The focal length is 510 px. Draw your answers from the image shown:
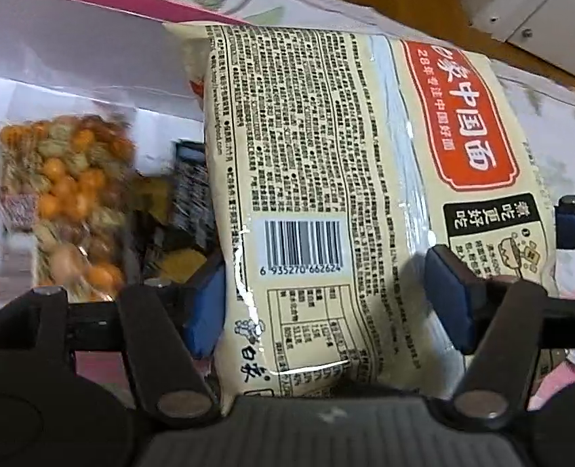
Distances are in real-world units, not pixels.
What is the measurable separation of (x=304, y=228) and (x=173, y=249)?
0.143 meters

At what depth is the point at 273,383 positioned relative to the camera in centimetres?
14.2

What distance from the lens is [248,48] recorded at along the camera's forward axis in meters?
0.168

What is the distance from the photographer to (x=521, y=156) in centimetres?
19.1

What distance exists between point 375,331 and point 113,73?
0.265 meters

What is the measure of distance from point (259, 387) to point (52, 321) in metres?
0.068

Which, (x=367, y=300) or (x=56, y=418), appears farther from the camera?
(x=367, y=300)

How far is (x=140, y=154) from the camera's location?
34.7 cm

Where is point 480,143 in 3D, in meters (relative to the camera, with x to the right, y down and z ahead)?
(0.076, -0.034, 0.187)

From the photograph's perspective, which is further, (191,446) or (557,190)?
(557,190)

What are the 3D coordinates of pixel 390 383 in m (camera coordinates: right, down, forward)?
(0.030, 0.047, 0.149)

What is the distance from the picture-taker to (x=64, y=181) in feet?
0.886

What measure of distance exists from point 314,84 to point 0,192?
0.199 metres

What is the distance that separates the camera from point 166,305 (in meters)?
0.109

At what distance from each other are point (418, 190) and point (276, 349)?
0.072 metres

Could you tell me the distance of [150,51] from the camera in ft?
1.002

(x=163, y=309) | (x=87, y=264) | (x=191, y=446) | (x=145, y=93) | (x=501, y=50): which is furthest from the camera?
(x=501, y=50)

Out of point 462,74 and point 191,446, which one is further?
point 462,74

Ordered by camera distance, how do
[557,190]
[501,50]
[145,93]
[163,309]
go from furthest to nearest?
[501,50]
[557,190]
[145,93]
[163,309]

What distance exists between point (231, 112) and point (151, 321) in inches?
3.40

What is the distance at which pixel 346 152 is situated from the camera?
165 mm

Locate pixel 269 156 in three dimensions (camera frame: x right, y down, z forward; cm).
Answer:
(-0.6, -2.4, 15.8)

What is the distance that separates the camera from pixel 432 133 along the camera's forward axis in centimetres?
17.9
